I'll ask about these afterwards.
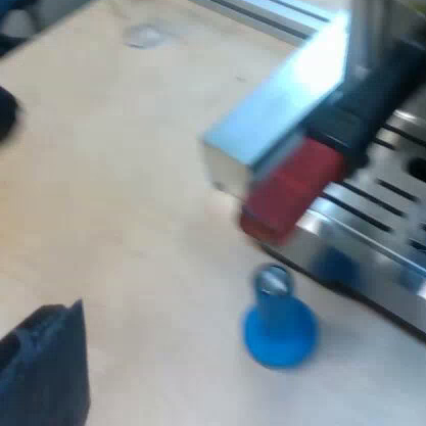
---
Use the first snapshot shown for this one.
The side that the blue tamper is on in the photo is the right.
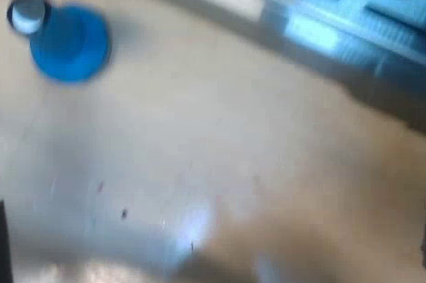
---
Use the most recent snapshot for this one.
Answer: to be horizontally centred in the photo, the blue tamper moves right.
